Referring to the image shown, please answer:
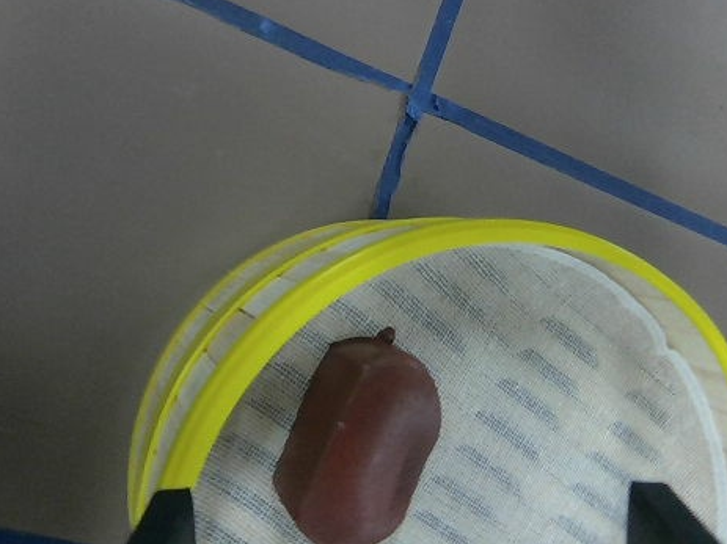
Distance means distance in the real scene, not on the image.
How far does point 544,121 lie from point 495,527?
0.203m

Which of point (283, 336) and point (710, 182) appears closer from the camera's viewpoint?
point (283, 336)

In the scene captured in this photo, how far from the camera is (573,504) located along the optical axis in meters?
0.280

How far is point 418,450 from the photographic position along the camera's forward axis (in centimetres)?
23.8

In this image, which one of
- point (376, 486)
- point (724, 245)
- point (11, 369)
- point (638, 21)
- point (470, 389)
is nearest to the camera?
point (376, 486)

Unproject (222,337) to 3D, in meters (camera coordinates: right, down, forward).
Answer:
(-0.047, 0.022, 0.241)

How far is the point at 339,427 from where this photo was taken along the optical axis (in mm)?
227

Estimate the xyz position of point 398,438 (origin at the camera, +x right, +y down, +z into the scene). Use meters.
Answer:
(0.011, 0.052, 0.232)

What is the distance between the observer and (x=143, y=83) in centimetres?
30.5

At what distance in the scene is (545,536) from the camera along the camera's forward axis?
10.89 inches

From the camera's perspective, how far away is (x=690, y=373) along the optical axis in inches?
10.76

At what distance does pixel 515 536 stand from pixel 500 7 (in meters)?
0.246

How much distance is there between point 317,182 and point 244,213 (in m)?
0.037

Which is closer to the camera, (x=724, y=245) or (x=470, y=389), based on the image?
(x=470, y=389)

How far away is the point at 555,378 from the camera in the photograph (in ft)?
0.903

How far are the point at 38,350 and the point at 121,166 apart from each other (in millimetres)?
83

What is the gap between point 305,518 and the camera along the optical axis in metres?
0.230

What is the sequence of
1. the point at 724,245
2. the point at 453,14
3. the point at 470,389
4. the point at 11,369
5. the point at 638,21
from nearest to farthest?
the point at 470,389 < the point at 11,369 < the point at 453,14 < the point at 638,21 < the point at 724,245

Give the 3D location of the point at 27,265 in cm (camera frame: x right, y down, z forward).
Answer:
(-13.7, -0.3, 29.3)

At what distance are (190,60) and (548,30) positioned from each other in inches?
7.15

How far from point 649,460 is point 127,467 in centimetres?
21.2

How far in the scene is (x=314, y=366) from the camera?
242 mm

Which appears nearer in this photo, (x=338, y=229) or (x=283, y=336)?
(x=283, y=336)
